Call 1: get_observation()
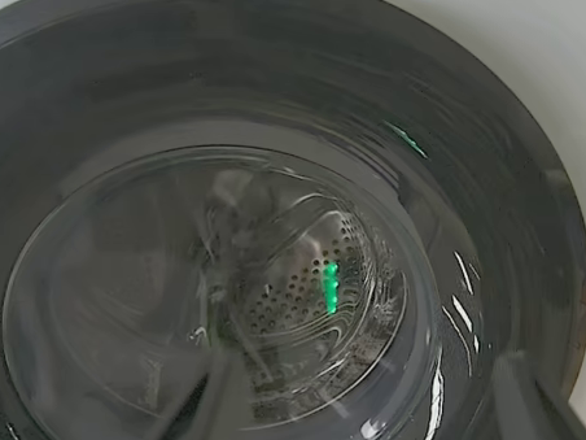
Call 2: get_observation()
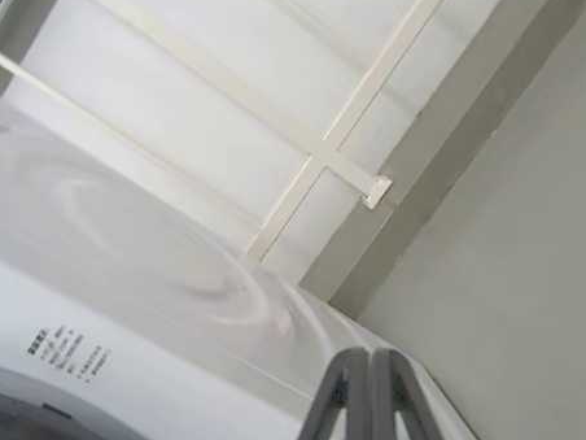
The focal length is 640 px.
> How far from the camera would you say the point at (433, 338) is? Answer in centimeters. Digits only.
96.1
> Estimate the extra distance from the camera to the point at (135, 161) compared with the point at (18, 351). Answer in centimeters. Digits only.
82.5
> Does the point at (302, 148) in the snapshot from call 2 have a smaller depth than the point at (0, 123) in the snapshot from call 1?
No
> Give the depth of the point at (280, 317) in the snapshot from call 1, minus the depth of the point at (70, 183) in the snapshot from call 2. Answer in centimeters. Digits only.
-12.2
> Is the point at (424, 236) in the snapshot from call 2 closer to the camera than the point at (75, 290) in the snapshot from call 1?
No
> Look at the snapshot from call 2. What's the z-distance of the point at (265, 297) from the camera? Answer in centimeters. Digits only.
66.6
